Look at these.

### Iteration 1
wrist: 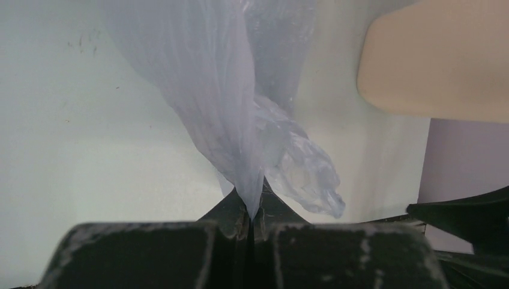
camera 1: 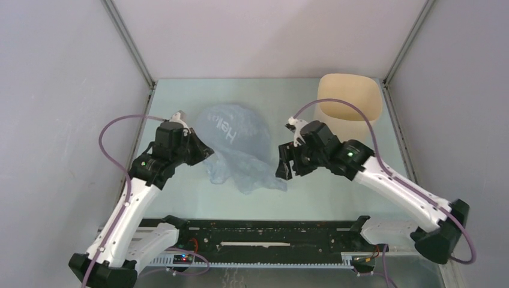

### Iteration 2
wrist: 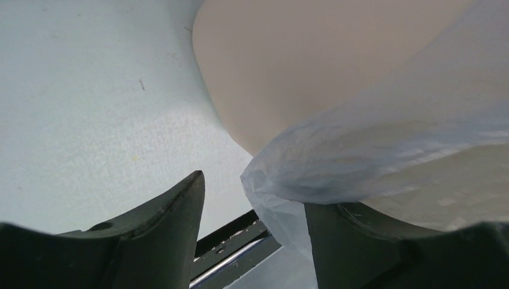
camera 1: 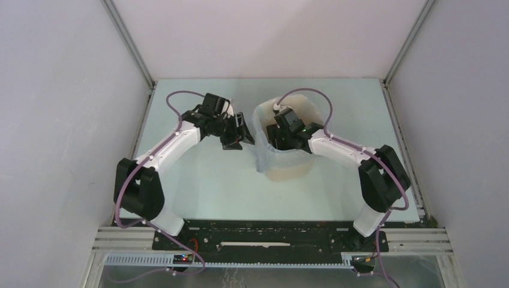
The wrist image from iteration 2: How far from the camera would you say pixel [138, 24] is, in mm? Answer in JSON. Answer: {"value_mm": 209}
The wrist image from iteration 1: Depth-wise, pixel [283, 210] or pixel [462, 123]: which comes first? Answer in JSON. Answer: {"value": "pixel [283, 210]"}
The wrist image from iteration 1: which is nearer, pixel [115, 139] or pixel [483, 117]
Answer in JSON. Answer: {"value": "pixel [115, 139]"}
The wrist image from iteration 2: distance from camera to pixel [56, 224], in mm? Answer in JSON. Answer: {"value_mm": 236}
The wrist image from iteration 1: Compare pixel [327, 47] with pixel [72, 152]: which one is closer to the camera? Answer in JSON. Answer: {"value": "pixel [72, 152]"}
